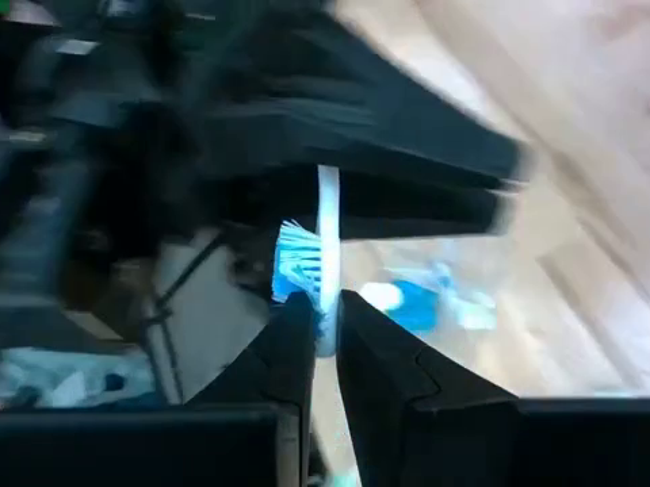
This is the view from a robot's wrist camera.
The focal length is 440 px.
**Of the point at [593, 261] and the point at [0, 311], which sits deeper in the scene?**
It would be the point at [593, 261].

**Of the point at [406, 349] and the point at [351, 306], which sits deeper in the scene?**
It would be the point at [351, 306].

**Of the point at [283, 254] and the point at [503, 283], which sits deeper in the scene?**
It would be the point at [503, 283].

